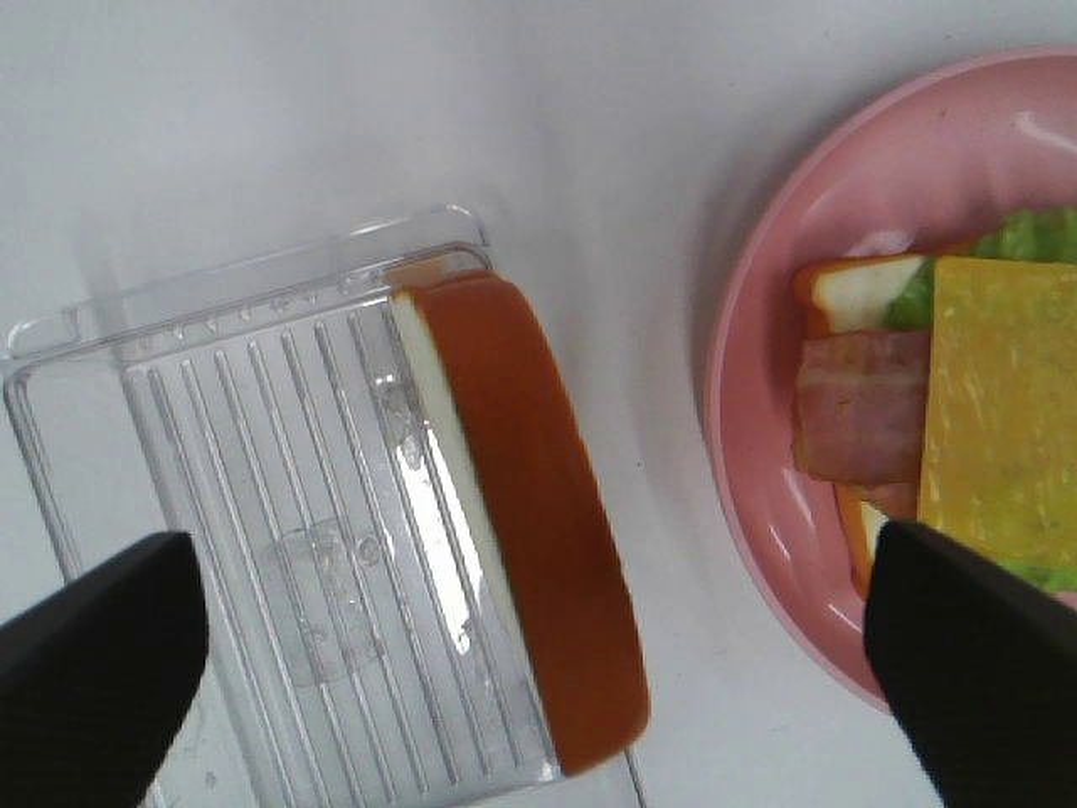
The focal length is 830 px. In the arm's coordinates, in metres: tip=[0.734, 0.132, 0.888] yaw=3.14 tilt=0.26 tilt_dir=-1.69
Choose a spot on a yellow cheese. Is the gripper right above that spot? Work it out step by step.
Yellow cheese: pixel (1000, 438)
Spot straight below the gripper: (529, 545)
Offset right in the picture: about 0.140 m
Offset up in the picture: about 0.001 m
Picture right, in the arm's axes = (cos(yaw), sin(yaw)) = (cos(3.14), sin(3.14)) = (-1.000, 0.002)
Picture up, in the arm's axes = (-sin(yaw), cos(yaw)) = (-0.002, -1.000)
Move = offset right * picture right + offset up * picture up = 0.140 * (-1.000, 0.002) + 0.001 * (-0.002, -1.000) = (-0.140, -0.001) m
New position = tip + move = (0.734, 0.132) + (-0.140, -0.001) = (0.594, 0.131) m
Length of the move = sqrt((-0.140)^2 + (-0.001)^2) = 0.140 m
Lined up (within 0.02 m)? 0.140 >= 0.02, so no
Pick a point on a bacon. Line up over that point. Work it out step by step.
Bacon: pixel (862, 379)
Spot straight below the gripper: (529, 545)
Offset right in the picture: about 0.100 m
Offset up in the picture: about 0.017 m
Picture right, in the arm's axes = (cos(yaw), sin(yaw)) = (cos(3.14), sin(3.14)) = (-1.000, 0.002)
Picture up, in the arm's axes = (-sin(yaw), cos(yaw)) = (-0.002, -1.000)
Move = offset right * picture right + offset up * picture up = 0.100 * (-1.000, 0.002) + 0.017 * (-0.002, -1.000) = (-0.100, -0.017) m
New position = tip + move = (0.734, 0.132) + (-0.100, -0.017) = (0.634, 0.115) m
Length of the move = sqrt((-0.100)^2 + (-0.017)^2) = 0.101 m
Already lined up (within 0.02 m)? 0.101 >= 0.02, so no
